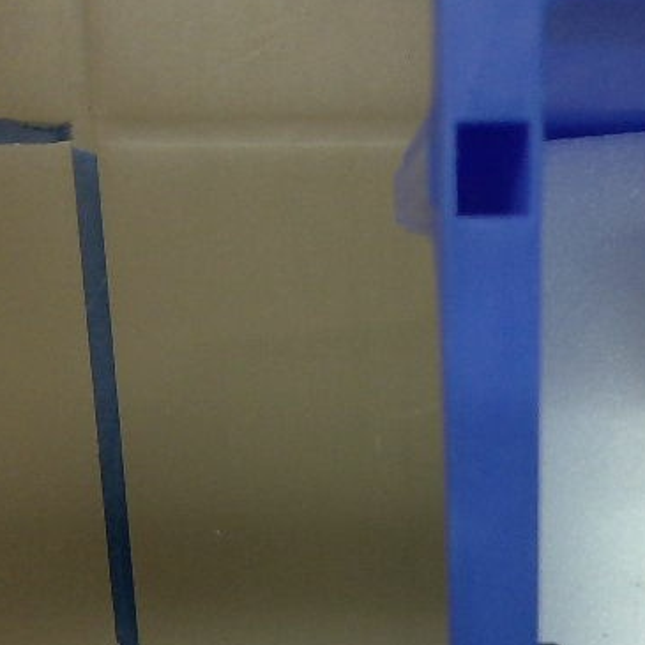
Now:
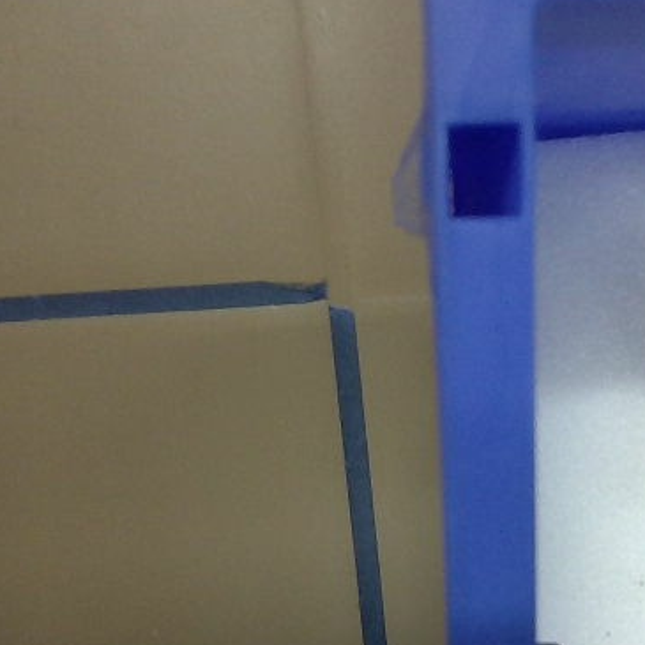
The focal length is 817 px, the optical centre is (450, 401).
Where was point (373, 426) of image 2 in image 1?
[114, 273]
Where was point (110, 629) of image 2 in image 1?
out of view
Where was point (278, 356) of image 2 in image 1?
[22, 195]
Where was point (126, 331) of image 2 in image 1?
out of view
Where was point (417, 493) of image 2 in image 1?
[157, 345]
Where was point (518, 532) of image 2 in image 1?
moved
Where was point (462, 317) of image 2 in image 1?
moved
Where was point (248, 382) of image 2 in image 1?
out of view
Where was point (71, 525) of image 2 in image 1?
out of view
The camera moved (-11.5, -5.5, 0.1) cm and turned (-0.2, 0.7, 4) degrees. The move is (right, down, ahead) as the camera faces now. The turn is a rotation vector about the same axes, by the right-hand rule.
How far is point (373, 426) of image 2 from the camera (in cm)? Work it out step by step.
In image 1: (114, 273)
Lens distortion: small
Corrected for the turn = (114, 273) rotated by (0.2, -0.7, -4) degrees = (94, 294)
Disparity in x = 94 - 373 = -279 px
Pixels from centre = 94 - 450 = -356 px
Depth = (focal length * move right - pixels from centre * move ahead) / disparity = (817 * (-11.5) - (-356) * 0.1) / (-279) = (-9395.5 - (-35.6)) / (-279) = -9359.9 / (-279) = 33.5 cm
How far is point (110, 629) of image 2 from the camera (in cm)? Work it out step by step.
In image 1: out of view, so can't triangulate
Depth ~ 35.5 cm
